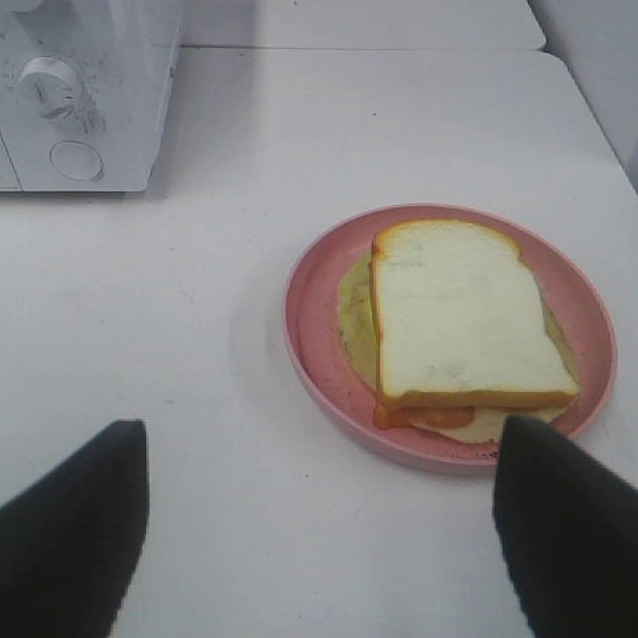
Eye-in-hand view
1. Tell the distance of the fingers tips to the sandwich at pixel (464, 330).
283 millimetres
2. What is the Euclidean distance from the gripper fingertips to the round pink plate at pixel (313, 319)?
326 millimetres
